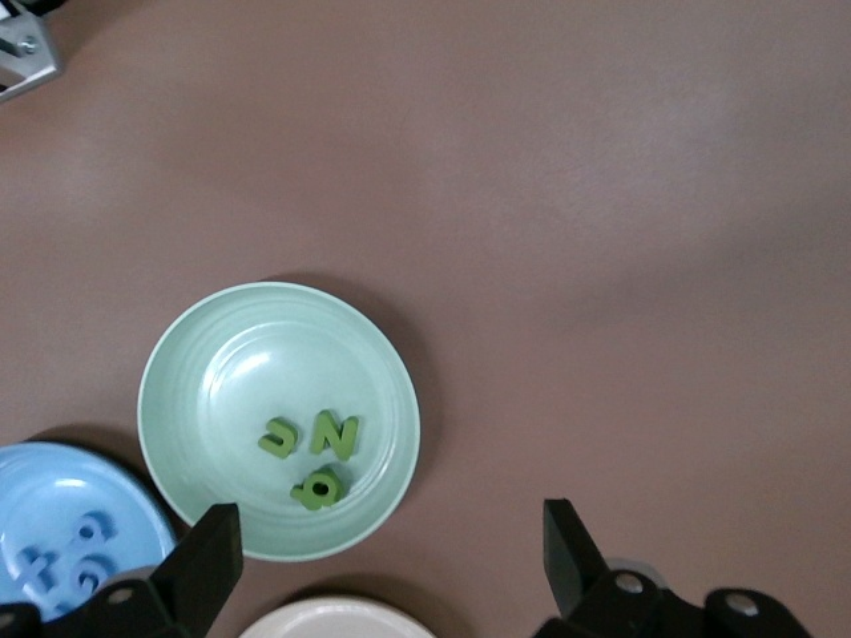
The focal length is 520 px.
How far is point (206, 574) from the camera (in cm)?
12.4
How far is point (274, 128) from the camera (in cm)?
35.4
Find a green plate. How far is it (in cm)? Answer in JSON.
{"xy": [258, 352], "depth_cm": 37.0}
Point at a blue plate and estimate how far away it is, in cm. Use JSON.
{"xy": [81, 524], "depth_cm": 39.0}
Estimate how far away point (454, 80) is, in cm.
34.3
